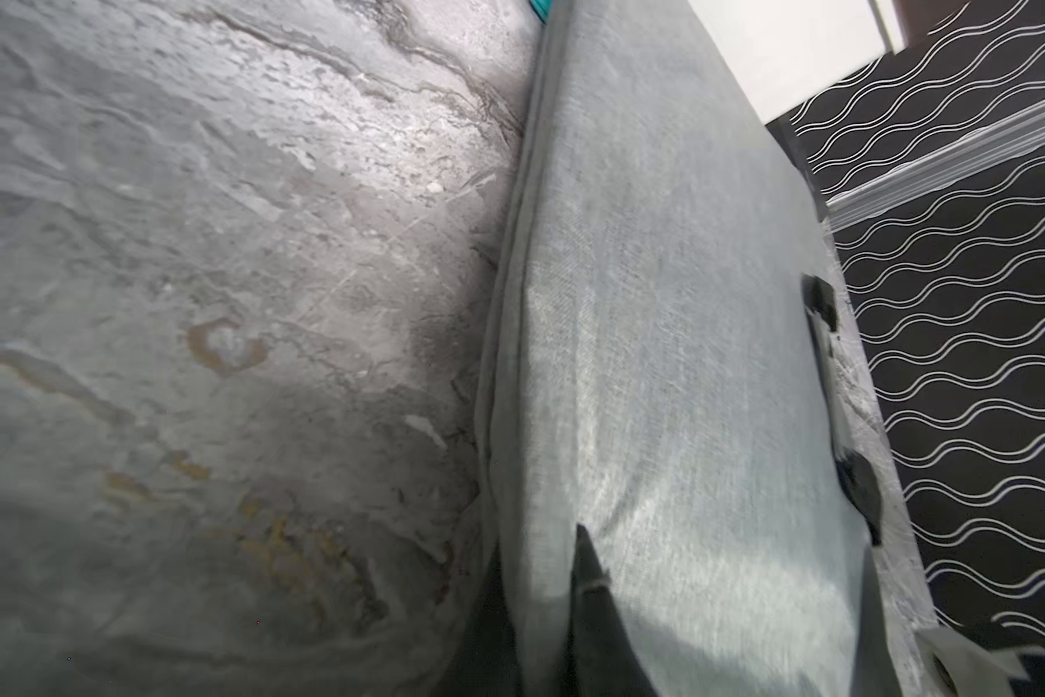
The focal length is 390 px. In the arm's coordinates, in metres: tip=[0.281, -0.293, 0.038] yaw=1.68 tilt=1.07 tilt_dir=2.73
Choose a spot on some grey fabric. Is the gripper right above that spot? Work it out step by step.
Grey fabric: at (652, 412)
Spot straight below the gripper: (489, 550)
Gap right in the image: about 0.026 m
Gap up in the image: about 0.035 m
Image right, in the arm's axes = (cos(yaw), sin(yaw)) = (cos(1.68), sin(1.68)) = (-0.109, 0.994)
Image up, in the arm's axes = (-sin(yaw), cos(yaw)) = (-0.994, -0.109)
Move = gap right * image right + gap up * image up = 0.026 * (-0.109, 0.994) + 0.035 * (-0.994, -0.109) = (-0.038, 0.022) m
Target = tip + move = (0.281, -0.293) + (-0.038, 0.022) = (0.243, -0.271) m
Length of the move = sqrt((-0.038)^2 + 0.022^2) = 0.044 m
Lined up (within 0.02 m)? 0.044 >= 0.02, so no
